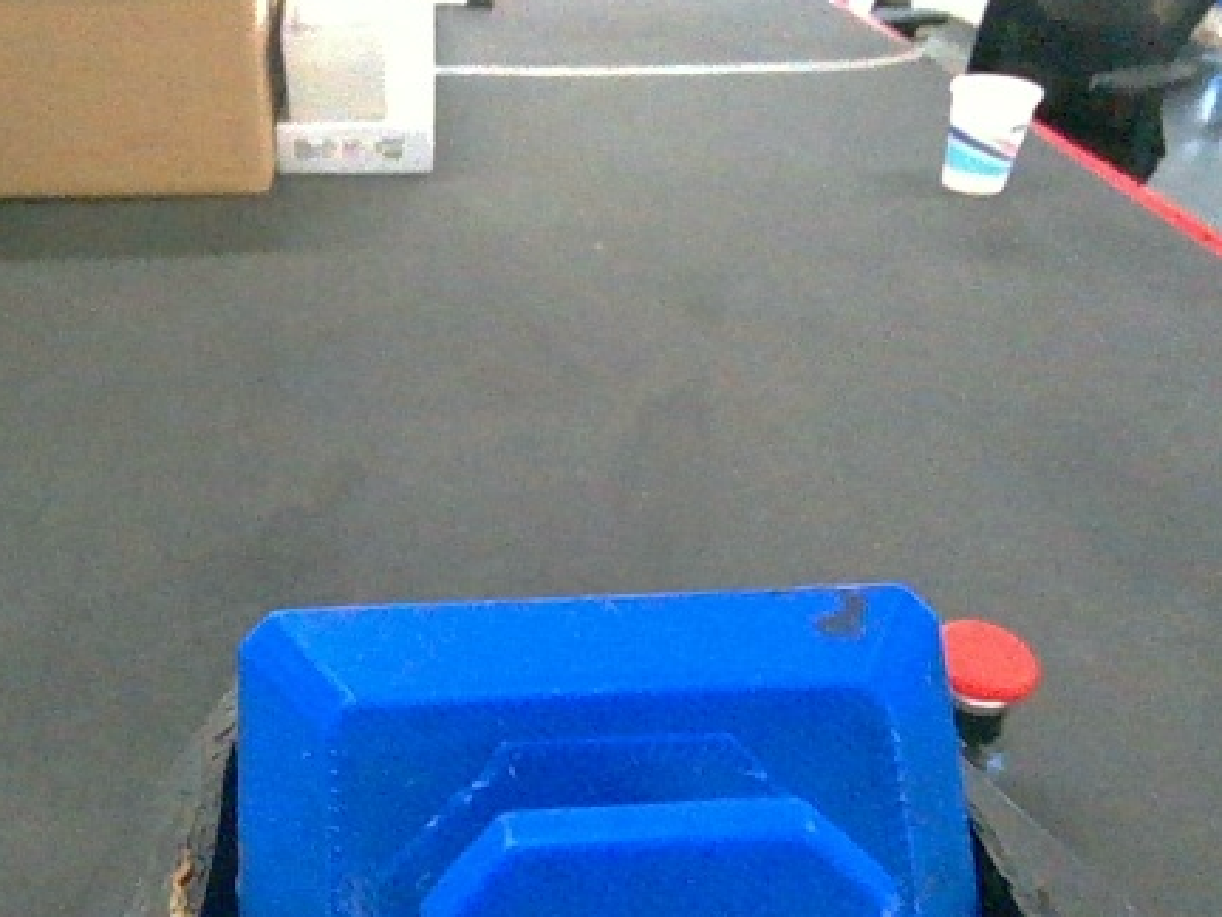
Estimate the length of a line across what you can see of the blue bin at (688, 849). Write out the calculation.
Actual span: about 4.6 cm
Opposite edges: (241, 849), (968, 849)
Span in pixels = 968 - 241 = 727 px
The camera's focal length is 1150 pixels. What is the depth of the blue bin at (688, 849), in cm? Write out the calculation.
Depth = focal length * actual span / span in pixels = 1150 * 4.6 / 727 = 7.3 cm
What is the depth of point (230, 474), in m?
0.66
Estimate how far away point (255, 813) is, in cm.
7.2
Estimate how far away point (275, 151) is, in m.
1.01
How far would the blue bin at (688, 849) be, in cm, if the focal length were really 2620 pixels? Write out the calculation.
Depth = focal length * actual span / span in pixels = 2620 * 4.6 / 727 = 16.6 cm
